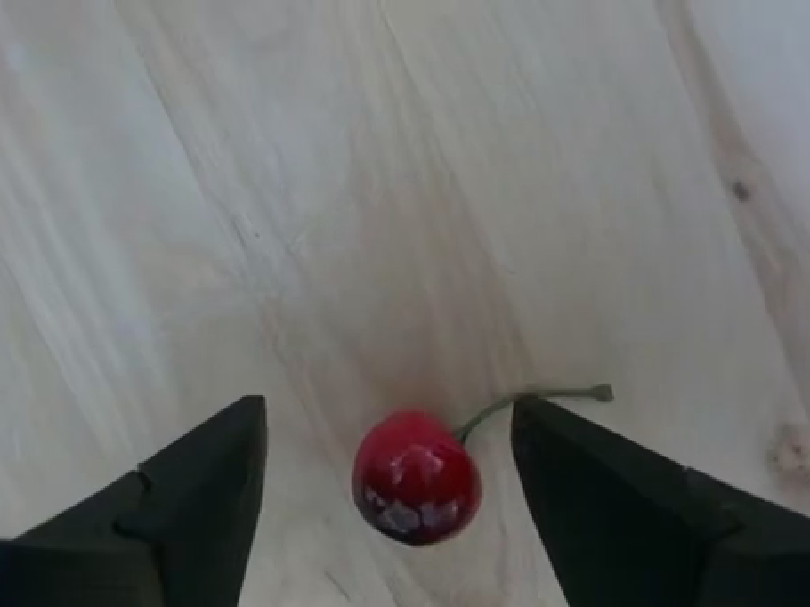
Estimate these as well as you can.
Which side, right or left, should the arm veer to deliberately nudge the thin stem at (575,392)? right
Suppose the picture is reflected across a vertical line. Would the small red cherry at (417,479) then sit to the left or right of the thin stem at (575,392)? right
